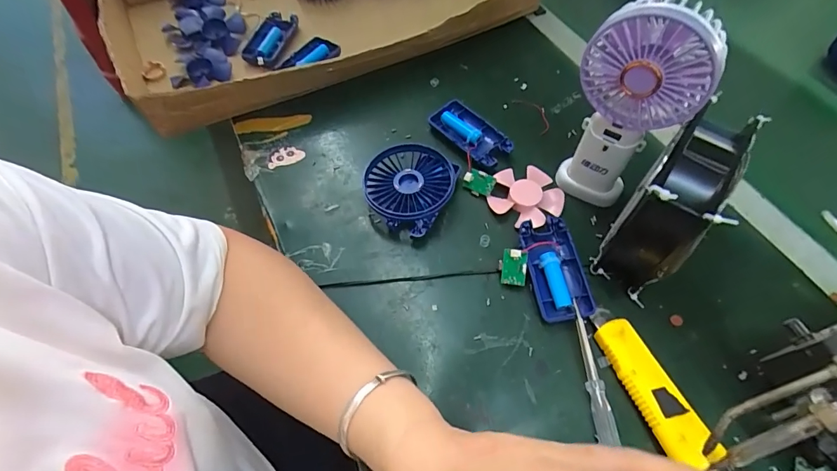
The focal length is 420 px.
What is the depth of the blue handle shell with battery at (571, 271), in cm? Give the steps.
Endpoints: (527, 220), (559, 322)
Real size ≈ 9.4 cm
Size in the image = √((559 - 527)² + (322 - 220)²) = 107 px
Distance = focal length × real size / size in the image = 420 × 9.4 / 107 = 36.9 cm
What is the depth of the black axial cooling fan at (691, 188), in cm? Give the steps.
Endpoints: (761, 114), (631, 300)
Real size ≈ 18.2 cm
Size in the image = √((761 - 631)² + (300 - 114)²) = 227 px
Distance = focal length × real size / size in the image = 420 × 18.2 / 227 = 33.7 cm
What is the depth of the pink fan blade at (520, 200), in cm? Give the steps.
Endpoints: (486, 197), (564, 197)
Real size ≈ 7.7 cm
Size in the image = 564 - 486 = 78 px
Distance = focal length × real size / size in the image = 420 × 7.7 / 78 = 41.5 cm
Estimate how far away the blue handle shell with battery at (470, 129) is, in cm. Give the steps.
Endpoints: (435, 112), (497, 162)
Real size ≈ 8.7 cm
Size in the image = √((497 - 435)² + (162 - 112)²) = 80 px
Distance = focal length × real size / size in the image = 420 × 8.7 / 80 = 45.7 cm
